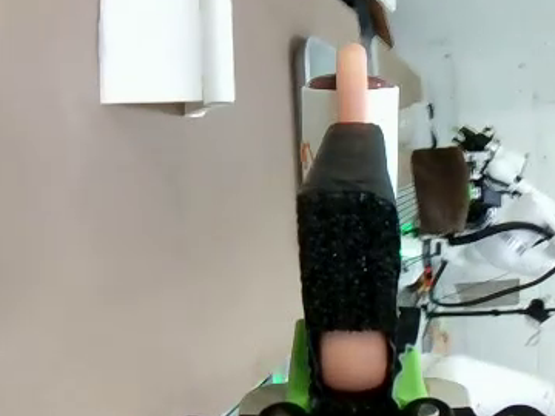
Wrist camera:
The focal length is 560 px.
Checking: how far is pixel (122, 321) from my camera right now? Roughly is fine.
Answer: approximately 46 cm
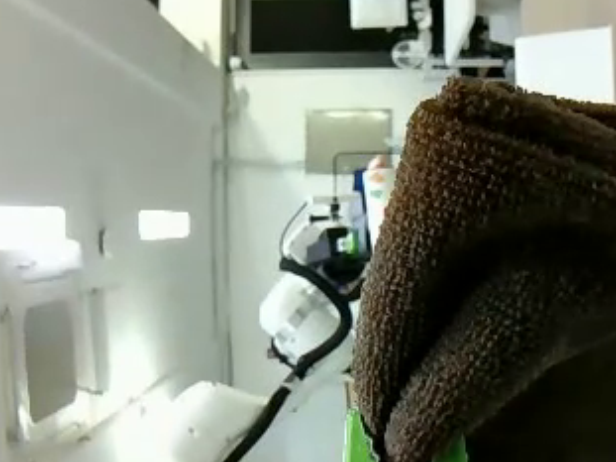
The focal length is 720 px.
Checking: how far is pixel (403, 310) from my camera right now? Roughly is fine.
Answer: approximately 12 cm
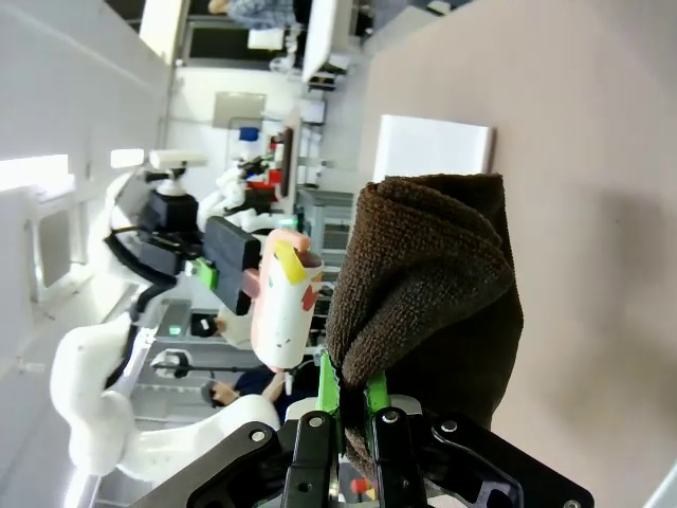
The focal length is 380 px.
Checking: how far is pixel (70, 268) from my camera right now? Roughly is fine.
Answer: approximately 257 cm
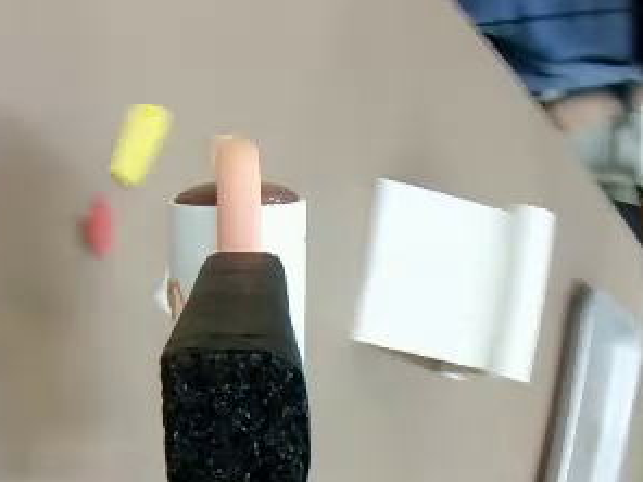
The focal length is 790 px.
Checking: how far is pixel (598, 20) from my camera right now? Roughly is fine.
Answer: approximately 74 cm
